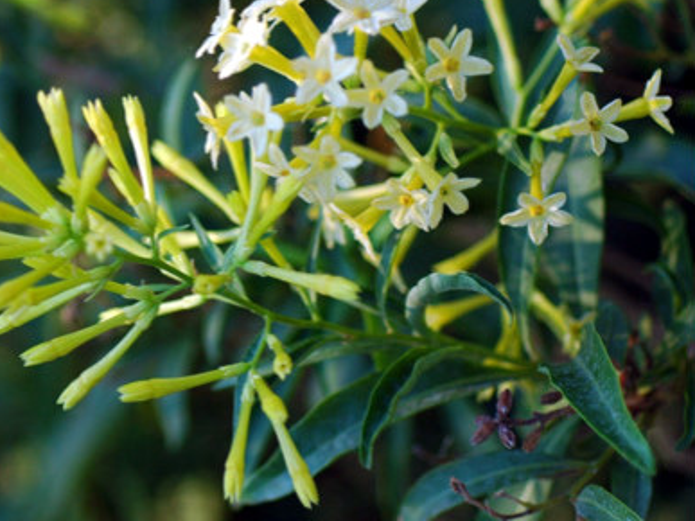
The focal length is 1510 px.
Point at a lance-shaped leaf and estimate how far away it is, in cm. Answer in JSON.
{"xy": [347, 419], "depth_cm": 25.6}
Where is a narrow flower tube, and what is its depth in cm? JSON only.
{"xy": [178, 383], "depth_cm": 23.4}
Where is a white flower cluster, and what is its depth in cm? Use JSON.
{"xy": [340, 94], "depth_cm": 21.9}
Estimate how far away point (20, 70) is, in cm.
40.8
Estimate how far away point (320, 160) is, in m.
0.224
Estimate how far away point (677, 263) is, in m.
0.269
